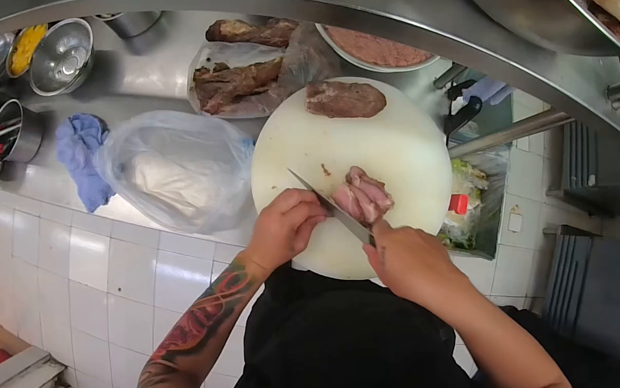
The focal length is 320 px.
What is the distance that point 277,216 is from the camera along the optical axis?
470 mm

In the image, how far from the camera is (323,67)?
0.603 m

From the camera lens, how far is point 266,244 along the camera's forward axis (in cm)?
47.7

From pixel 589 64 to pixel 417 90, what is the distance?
504 mm

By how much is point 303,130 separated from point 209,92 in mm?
208

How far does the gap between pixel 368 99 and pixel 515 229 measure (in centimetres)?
151.7

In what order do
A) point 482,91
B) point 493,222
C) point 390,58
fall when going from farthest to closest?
point 493,222 > point 390,58 > point 482,91

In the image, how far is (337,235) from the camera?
52.7 cm

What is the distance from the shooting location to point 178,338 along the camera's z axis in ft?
1.302

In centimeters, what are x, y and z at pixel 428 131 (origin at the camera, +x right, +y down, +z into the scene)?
(21.7, -11.9, 55.2)

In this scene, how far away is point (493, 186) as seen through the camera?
93.3 centimetres

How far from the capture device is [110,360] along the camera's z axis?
1.252m

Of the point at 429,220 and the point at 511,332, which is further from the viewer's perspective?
the point at 429,220

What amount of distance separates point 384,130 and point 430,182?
0.125 m

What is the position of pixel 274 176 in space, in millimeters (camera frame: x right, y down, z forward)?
(-61, -30, 543)

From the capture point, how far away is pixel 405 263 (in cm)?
35.6

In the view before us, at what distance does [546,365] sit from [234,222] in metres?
0.576

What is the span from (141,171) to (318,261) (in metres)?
0.424

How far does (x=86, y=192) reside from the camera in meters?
0.591

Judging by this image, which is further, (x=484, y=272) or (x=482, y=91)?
(x=484, y=272)

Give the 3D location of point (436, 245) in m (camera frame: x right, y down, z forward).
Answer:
(0.157, 0.063, 0.370)

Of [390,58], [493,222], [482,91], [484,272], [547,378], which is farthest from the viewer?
[484,272]

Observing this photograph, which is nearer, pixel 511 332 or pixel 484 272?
pixel 511 332
